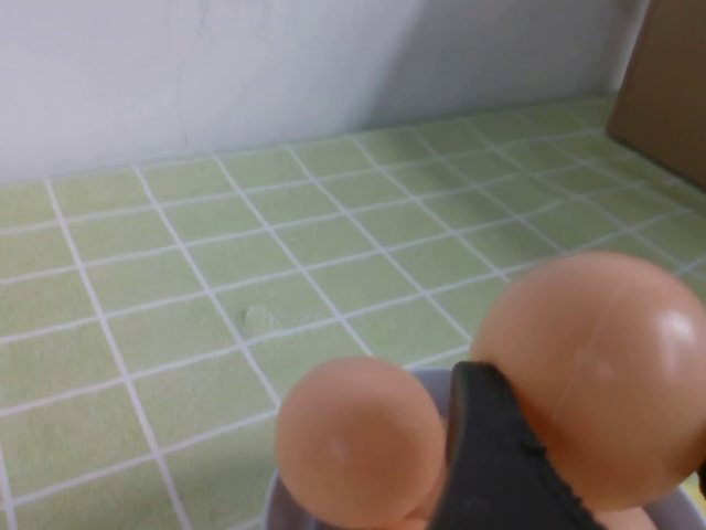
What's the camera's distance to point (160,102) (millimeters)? Around 430 millimeters.
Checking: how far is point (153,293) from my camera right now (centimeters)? The camera is 34.4 centimeters from point (153,293).
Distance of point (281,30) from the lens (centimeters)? Its depth is about 44.3 centimeters.
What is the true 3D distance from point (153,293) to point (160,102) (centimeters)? ~14.8 centimeters
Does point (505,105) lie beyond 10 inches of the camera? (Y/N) Y
